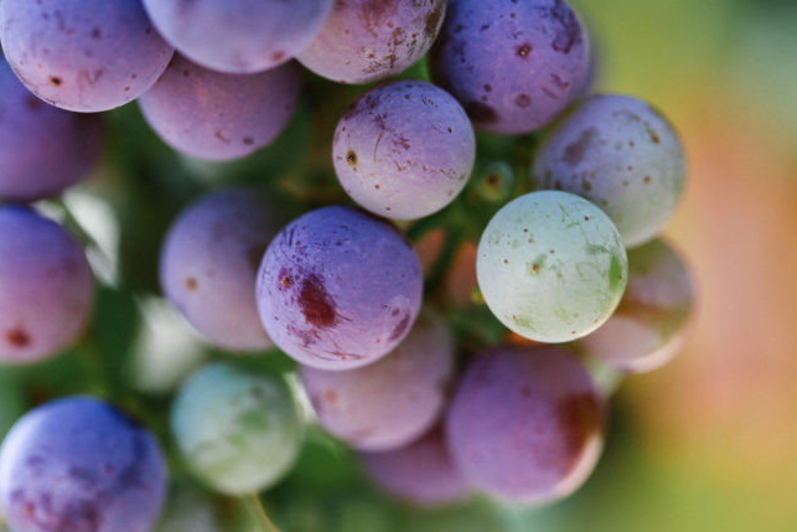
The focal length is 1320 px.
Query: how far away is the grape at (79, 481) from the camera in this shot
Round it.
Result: 11 cm
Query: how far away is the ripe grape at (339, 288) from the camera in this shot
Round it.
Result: 10 cm
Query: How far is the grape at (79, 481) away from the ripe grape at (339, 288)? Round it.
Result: 3 cm
